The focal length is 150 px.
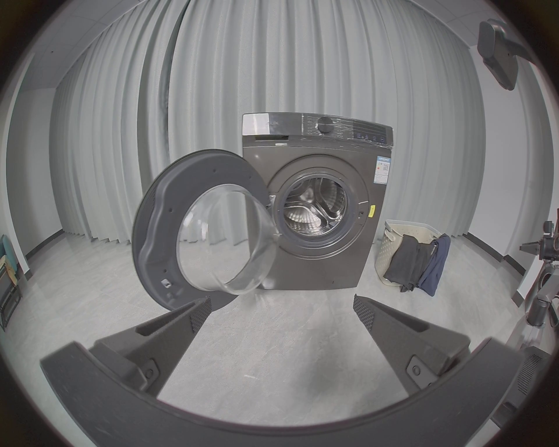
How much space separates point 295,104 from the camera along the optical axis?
0.868 meters

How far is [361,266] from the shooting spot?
0.712 meters

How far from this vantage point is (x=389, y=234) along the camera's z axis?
76.6 cm

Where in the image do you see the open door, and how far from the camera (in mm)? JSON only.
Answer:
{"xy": [198, 233], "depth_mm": 283}

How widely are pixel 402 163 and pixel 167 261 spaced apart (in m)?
1.511

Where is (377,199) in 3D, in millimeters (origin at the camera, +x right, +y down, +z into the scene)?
(415, -100, 571)

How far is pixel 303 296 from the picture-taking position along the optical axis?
30.07 inches

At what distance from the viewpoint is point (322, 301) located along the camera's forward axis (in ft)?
2.384

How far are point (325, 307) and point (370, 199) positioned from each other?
1.841ft

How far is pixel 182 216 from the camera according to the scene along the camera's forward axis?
0.888ft

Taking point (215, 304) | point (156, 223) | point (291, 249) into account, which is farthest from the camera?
point (291, 249)

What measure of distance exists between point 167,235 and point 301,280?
2.169 feet

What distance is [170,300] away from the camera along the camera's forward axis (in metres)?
0.264

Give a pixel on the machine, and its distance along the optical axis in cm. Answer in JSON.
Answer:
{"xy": [317, 204], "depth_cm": 89.7}

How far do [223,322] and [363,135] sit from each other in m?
0.984

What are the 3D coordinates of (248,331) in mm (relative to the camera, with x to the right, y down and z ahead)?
(-134, 478, 575)

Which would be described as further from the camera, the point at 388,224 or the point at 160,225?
the point at 388,224

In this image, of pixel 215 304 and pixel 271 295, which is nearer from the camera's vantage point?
pixel 215 304

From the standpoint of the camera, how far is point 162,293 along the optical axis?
24.9 centimetres
